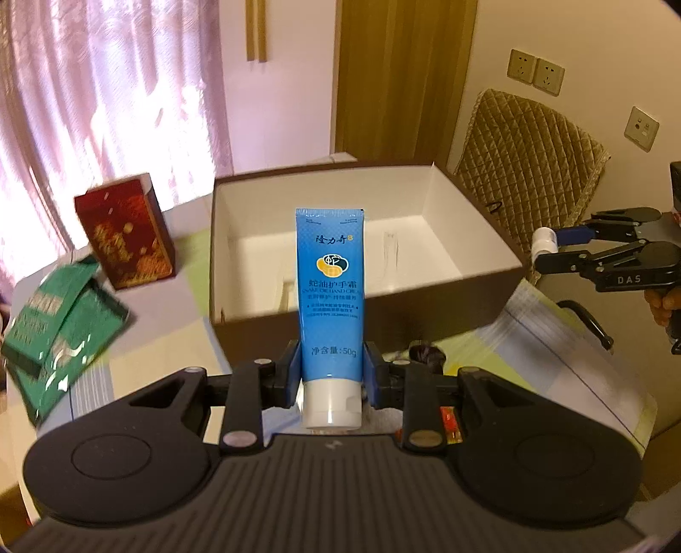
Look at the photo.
Question: Is the spot at (396, 310) less than 20 centimetres out from the lens?
Answer: No

Question: How far does the spot at (541, 131) lie from the point of view of this shot? Report lengths in centimetres.
Answer: 64.5 centimetres

Question: Depth of the spot at (175, 271) from the viewer? Report lengths in centimetres.
Answer: 43.3 centimetres

